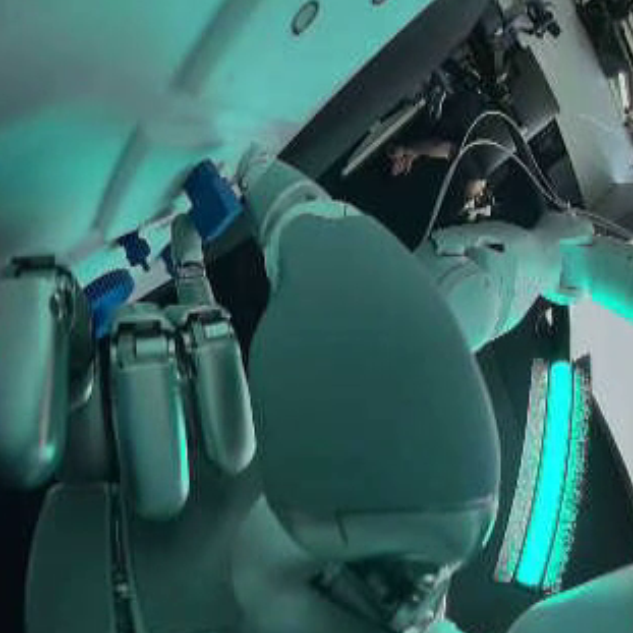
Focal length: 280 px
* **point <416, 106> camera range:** 124 cm
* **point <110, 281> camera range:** 15 cm
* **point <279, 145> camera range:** 19 cm
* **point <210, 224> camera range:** 12 cm
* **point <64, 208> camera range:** 6 cm
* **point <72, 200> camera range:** 6 cm
